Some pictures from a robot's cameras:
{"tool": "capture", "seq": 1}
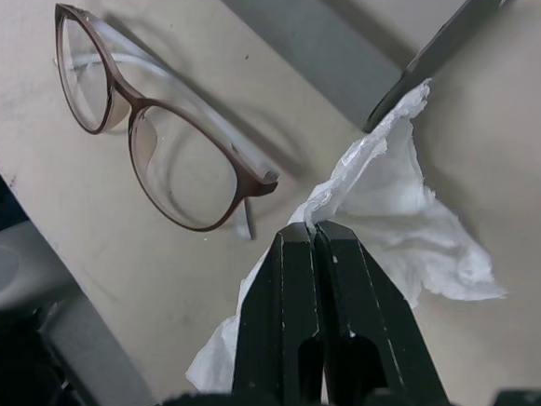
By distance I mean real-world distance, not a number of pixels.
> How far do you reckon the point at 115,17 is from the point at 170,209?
Approx. 9 cm
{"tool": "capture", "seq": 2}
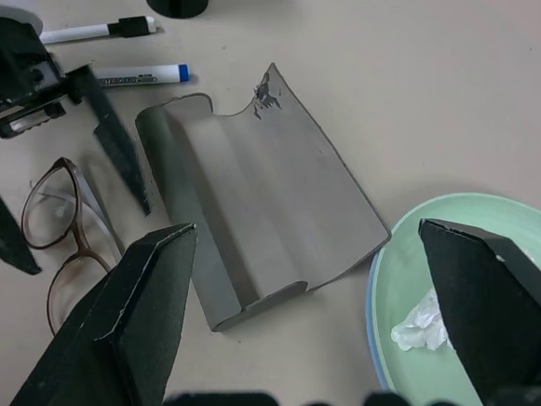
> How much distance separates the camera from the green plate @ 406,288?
Approx. 22 cm
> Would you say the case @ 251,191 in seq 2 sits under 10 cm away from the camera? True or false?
False
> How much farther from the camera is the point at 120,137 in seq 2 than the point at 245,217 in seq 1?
6 cm
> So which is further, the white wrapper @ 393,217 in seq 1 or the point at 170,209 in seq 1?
The point at 170,209 in seq 1
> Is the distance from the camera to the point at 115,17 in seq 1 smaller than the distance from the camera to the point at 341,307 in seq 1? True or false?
False
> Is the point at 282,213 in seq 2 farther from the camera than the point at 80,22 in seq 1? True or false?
True
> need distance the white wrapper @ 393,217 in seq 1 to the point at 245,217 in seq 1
Approx. 5 cm
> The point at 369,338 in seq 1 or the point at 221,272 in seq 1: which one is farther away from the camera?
The point at 221,272 in seq 1
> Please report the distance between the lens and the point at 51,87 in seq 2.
Approx. 18 cm
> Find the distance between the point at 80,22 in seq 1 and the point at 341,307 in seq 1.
Approx. 16 cm
